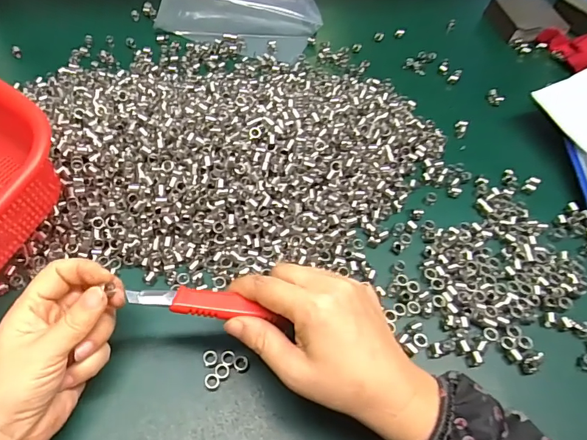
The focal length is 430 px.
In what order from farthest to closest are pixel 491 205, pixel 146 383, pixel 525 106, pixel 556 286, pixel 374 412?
pixel 525 106, pixel 491 205, pixel 556 286, pixel 146 383, pixel 374 412

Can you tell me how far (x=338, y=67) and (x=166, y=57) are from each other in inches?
8.34

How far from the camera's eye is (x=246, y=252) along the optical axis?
1.200ft

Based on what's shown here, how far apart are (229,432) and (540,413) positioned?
0.758 feet

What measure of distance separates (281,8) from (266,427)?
46.3 centimetres

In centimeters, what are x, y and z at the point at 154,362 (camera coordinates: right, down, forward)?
(-10.5, 10.6, 31.3)

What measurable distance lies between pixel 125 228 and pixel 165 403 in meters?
0.143

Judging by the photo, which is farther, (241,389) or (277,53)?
(277,53)

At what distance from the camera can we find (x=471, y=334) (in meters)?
0.353

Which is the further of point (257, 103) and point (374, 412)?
point (257, 103)

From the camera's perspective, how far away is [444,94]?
0.536m

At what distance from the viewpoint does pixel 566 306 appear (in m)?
0.380

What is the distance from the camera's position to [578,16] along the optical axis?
622 mm

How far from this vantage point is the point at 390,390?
0.246 metres

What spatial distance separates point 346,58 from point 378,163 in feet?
0.602

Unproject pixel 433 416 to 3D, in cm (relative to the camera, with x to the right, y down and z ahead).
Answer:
(7.5, 10.7, 24.6)

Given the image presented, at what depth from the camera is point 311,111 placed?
0.418m

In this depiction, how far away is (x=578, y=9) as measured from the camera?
24.49 inches

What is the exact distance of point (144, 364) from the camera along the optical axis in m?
0.310

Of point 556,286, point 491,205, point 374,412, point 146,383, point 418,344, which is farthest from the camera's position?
point 491,205

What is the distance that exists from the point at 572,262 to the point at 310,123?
0.258 metres

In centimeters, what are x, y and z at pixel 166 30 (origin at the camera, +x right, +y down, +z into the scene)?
(-16.5, -24.6, 53.6)

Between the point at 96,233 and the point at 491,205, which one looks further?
the point at 491,205
